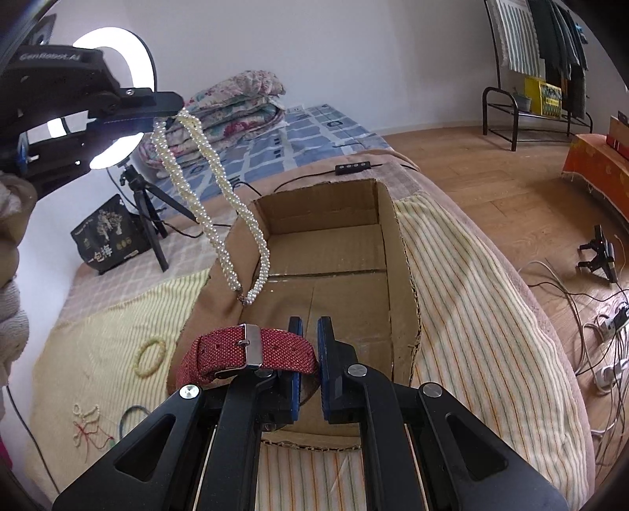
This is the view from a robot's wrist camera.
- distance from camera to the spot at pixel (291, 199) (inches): 11.8
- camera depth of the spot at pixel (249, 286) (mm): 272
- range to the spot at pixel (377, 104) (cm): 131.1
